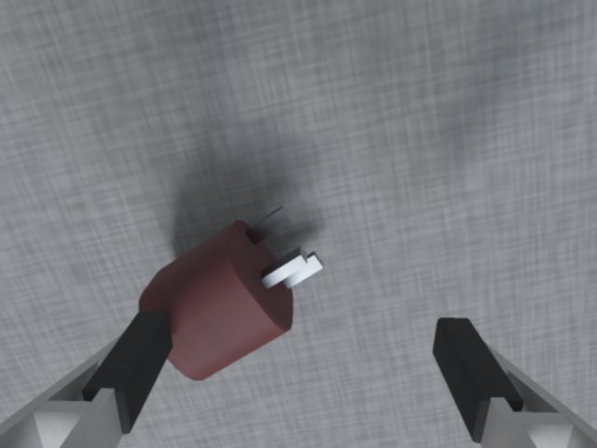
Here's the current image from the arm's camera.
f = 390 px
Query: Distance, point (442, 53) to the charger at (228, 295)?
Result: 11.2 cm.
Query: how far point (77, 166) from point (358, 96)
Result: 11.0 cm.
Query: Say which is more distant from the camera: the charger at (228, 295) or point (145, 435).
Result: Point (145, 435).
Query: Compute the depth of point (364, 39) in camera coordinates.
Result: 13.9 cm.
